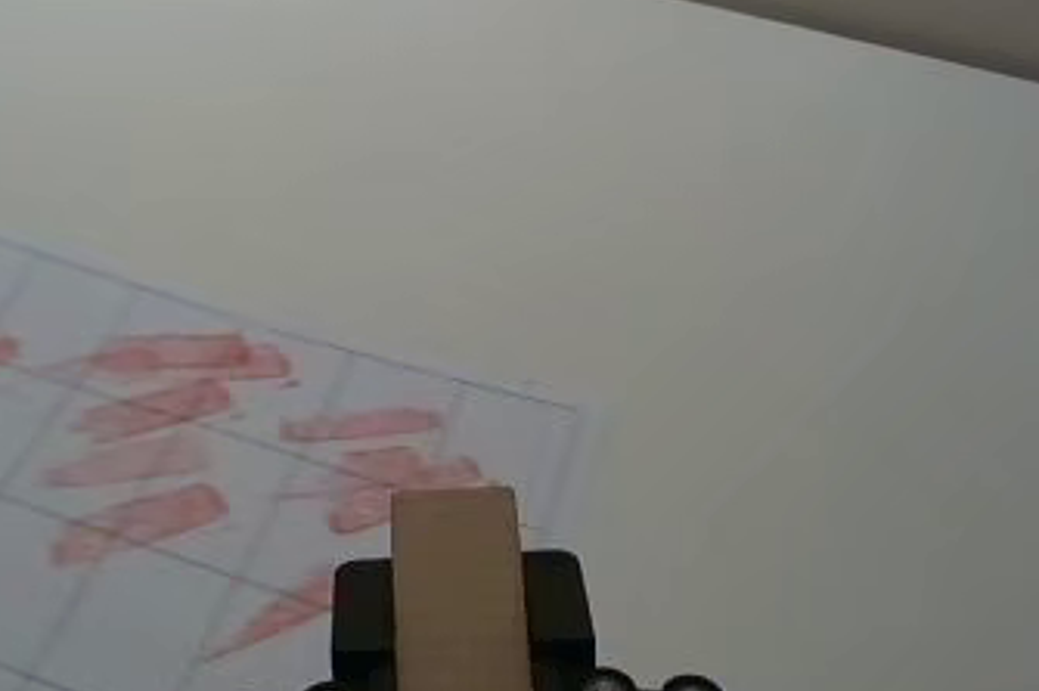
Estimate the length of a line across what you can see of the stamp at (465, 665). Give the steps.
Real span ~ 1.7 cm
Edges: (395, 669), (528, 663)
Span in pixels = sqrt((528 - 395)**2 + (669 - 663)**2) = 133 px
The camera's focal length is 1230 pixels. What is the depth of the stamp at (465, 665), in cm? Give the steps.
Depth = focal length * real span / span in pixels = 1230 * 1.7 / 133 = 15.7 cm
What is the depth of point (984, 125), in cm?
42.2
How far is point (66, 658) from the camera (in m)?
0.28
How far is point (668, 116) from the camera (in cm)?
41.6
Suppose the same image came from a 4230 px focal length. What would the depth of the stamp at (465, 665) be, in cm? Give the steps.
Depth = focal length * real span / span in pixels = 4230 * 1.7 / 133 = 54.1 cm
